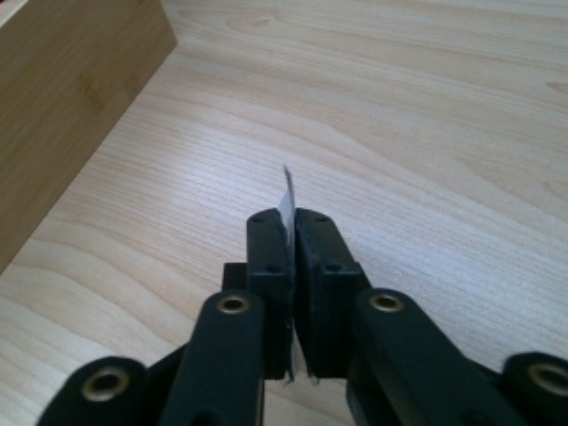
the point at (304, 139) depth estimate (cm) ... 19.2
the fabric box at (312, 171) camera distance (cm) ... fabric box not visible
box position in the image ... (13, 151)
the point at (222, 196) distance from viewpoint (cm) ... 18.2
